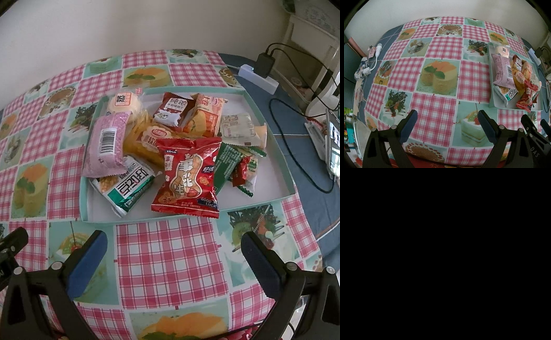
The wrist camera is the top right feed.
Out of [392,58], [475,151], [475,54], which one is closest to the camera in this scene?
[475,151]

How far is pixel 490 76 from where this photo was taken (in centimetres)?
20.4

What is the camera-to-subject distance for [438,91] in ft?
0.692

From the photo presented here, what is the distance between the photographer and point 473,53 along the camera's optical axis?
0.245 m

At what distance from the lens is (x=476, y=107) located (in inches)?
7.47

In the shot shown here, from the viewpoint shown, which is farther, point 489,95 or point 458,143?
point 489,95

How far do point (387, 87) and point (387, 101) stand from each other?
0.054 meters

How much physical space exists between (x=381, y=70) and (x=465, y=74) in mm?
346

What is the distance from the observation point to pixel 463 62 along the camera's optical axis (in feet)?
0.769

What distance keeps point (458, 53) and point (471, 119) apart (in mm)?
206

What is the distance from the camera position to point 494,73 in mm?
198

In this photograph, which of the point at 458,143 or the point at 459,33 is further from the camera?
the point at 459,33

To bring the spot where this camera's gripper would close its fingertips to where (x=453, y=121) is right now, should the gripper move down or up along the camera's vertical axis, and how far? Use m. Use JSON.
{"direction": "down", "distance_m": 0.045}

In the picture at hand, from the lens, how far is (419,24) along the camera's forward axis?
328 mm

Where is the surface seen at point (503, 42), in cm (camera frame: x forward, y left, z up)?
(26.2, -27.5, 22.5)

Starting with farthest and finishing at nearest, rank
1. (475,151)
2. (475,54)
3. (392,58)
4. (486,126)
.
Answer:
(392,58), (475,54), (475,151), (486,126)

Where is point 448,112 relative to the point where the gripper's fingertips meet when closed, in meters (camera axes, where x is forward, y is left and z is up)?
(0.060, -0.005, -0.024)

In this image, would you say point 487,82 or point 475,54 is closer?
point 487,82

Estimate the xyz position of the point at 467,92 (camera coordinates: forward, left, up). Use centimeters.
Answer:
(20.5, -5.3, -1.0)

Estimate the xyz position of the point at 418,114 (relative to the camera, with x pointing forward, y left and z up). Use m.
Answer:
(0.193, 0.074, -0.067)

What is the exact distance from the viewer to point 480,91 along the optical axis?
203 mm

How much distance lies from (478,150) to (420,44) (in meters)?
0.407

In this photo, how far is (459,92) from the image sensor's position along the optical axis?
0.206m

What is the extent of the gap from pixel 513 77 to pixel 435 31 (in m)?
0.366

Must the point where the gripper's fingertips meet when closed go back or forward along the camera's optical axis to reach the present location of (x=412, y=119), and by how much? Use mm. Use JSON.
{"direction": "back", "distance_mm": 41}

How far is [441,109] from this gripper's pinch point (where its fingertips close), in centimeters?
6.7

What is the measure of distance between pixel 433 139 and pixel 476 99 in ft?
0.491
